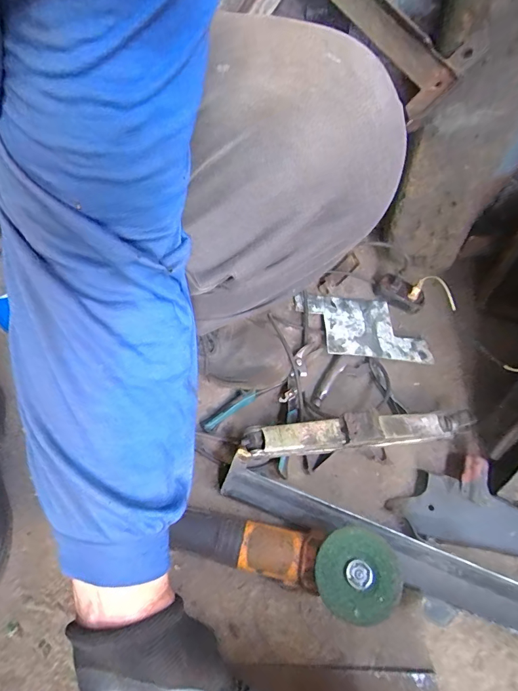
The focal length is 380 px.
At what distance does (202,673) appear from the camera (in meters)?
0.25

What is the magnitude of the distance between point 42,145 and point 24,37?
0.04 m

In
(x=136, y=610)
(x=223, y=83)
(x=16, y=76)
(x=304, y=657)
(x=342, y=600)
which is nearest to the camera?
(x=16, y=76)

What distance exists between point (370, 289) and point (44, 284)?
2.116ft

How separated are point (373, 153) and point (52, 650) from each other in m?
0.62

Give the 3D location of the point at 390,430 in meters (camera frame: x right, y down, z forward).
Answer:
(0.192, 0.124, 0.550)

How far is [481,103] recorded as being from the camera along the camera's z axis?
54.3cm

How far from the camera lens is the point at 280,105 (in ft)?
0.66

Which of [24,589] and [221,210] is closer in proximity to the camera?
[221,210]

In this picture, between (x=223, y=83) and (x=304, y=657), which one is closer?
(x=223, y=83)

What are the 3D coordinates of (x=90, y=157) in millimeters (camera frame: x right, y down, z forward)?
(-83, -93, 186)

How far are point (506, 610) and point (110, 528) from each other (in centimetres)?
55.0

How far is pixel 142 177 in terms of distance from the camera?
20.6 centimetres

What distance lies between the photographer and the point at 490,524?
54.9 centimetres

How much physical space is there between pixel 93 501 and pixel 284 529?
0.32 m

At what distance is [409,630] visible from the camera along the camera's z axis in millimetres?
492

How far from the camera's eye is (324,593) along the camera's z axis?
430 mm

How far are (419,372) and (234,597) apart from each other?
1.532 feet

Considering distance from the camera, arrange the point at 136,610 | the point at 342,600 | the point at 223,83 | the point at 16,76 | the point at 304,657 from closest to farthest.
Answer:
the point at 16,76, the point at 223,83, the point at 136,610, the point at 342,600, the point at 304,657

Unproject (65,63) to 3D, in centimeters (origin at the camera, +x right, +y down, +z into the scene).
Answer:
(-8.3, -12.2, 16.3)

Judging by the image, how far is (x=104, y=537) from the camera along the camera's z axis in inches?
9.70

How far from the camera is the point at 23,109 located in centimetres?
17.8
